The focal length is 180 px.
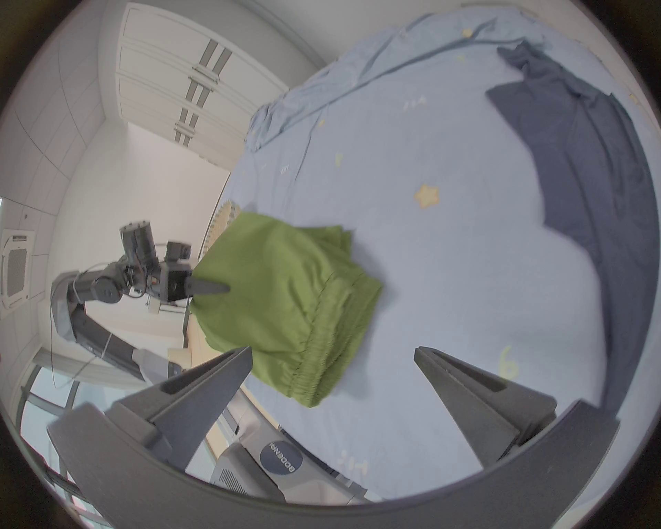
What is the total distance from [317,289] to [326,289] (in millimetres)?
14

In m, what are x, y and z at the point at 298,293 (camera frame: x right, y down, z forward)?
(-0.042, 0.039, 0.240)

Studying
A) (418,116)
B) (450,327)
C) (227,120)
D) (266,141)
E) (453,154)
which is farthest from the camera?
(227,120)

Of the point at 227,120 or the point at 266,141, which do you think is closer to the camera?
the point at 266,141

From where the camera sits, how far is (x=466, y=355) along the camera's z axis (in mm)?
145

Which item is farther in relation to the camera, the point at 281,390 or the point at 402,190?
the point at 402,190

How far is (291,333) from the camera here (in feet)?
0.780

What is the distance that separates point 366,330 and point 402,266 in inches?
3.74

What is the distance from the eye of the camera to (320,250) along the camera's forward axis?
22.9 cm

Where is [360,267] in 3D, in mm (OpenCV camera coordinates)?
(44, 3, 248)

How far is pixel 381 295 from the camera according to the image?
227 millimetres

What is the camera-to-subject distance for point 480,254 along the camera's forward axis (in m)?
0.162

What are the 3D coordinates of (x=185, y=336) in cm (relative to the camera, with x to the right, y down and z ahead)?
(-263.5, 130.0, 255.2)

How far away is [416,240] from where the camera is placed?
0.706 ft

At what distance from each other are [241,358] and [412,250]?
215 mm

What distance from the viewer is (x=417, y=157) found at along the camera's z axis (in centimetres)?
23.9

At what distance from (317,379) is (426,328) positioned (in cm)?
14.4

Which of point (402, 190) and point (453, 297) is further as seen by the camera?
point (402, 190)

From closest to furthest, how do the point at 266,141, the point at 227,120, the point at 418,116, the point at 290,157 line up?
the point at 418,116 < the point at 290,157 < the point at 266,141 < the point at 227,120

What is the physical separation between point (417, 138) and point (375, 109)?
0.181 metres

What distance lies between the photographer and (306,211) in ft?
1.235

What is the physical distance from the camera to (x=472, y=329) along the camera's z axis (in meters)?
0.149

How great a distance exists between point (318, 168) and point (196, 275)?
0.347 metres
